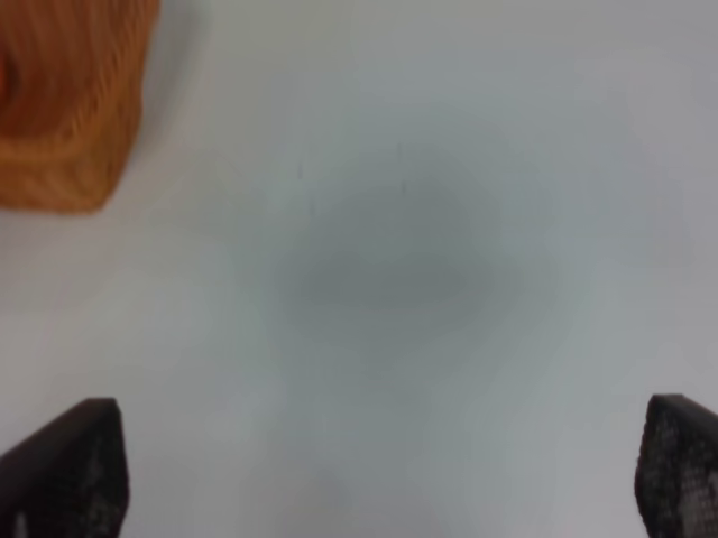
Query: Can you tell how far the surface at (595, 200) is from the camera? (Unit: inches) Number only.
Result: 17.8
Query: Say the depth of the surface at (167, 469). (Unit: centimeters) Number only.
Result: 37.5
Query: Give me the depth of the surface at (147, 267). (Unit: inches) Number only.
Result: 17.7
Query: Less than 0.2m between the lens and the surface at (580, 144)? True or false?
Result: False
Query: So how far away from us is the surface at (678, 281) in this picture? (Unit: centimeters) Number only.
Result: 41.6
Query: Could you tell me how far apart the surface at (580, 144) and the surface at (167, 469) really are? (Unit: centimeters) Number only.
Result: 34.5
